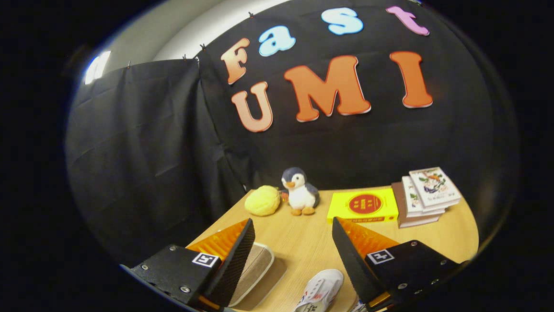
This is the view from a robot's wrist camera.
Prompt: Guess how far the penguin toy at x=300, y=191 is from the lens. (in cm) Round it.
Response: about 62 cm

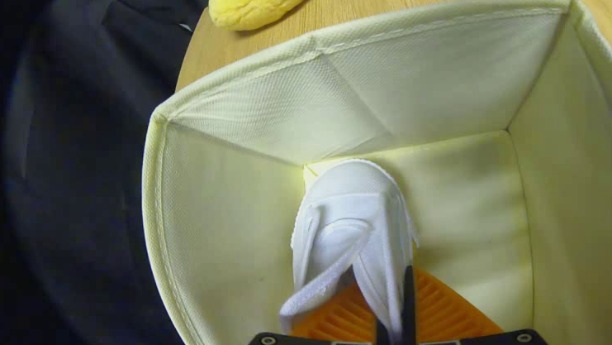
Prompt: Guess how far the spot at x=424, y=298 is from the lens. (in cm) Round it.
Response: about 10 cm

